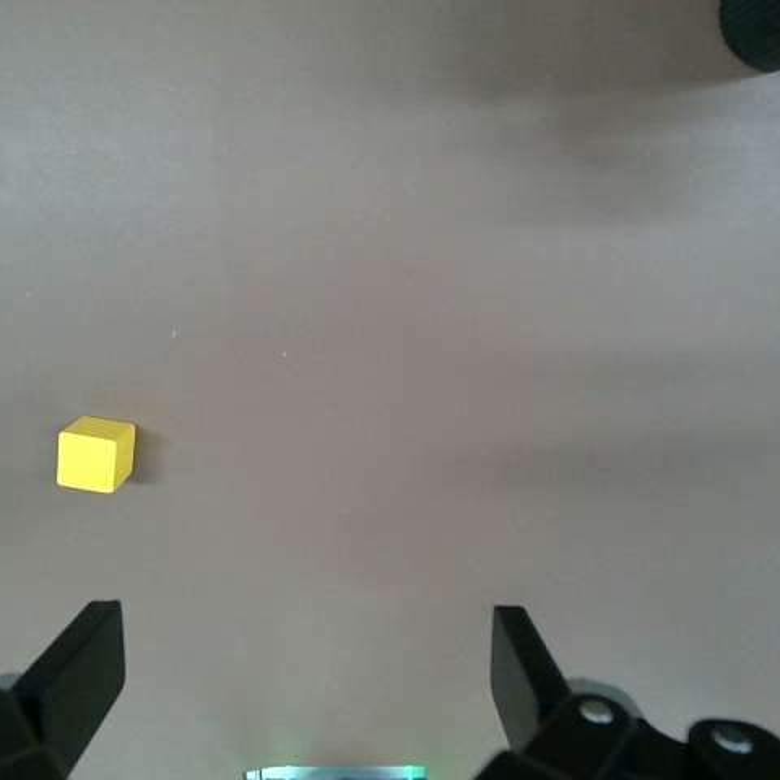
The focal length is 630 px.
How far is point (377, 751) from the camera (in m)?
0.67
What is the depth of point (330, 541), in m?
0.61
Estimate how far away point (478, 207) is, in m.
0.53
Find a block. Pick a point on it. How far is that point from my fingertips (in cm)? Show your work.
Where the fingertips would meet: pixel (313, 621), depth: about 16.4 cm
Block: pixel (96, 447), depth: about 52.9 cm
Forward = object depth - fingertip depth = 52.9 - 16.4 = 36.5 cm
Right of the fingertips: about -20.7 cm
Down from the fingertips: about -1.3 cm
Total distance = sqrt(forward^2 + right^2 + down^2) = sqrt(36.5^2 + (-20.7)^2 + (-1.3)^2) = 42.0 cm
